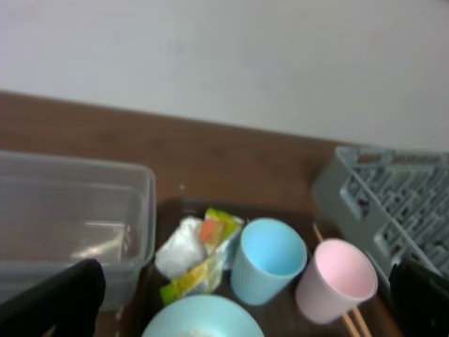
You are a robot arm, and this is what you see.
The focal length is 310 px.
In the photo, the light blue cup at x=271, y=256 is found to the right of the gripper.
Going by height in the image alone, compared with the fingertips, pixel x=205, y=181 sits higher.
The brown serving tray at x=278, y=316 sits 30.4 cm from the gripper's fingertips.
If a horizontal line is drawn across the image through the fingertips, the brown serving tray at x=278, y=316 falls below it.
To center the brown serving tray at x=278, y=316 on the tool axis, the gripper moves 3.4 cm to the right and 24.5 cm down.
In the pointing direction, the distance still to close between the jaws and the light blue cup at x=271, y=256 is 21.6 cm.
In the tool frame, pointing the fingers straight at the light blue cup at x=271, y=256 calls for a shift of 2.6 cm to the right and 18.8 cm down.
